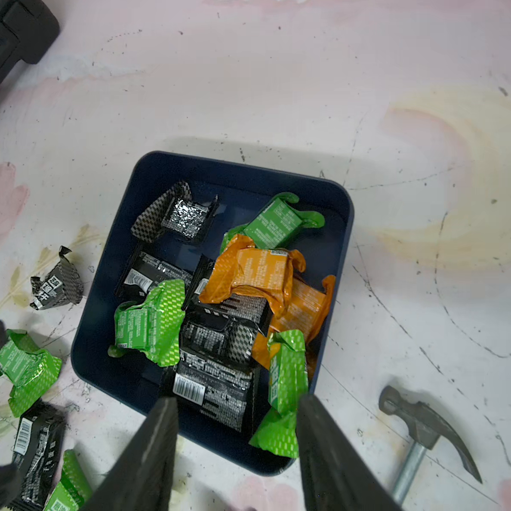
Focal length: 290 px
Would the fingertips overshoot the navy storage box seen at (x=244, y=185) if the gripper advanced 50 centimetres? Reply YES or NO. YES
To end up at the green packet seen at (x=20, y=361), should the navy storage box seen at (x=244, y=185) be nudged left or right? left
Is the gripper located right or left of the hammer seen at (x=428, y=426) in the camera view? left
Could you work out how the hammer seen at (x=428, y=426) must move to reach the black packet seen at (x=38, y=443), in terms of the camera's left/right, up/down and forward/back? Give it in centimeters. left by 31.1 / down by 5.7 / forward by 7.3
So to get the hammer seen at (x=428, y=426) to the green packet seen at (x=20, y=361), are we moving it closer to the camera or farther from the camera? farther
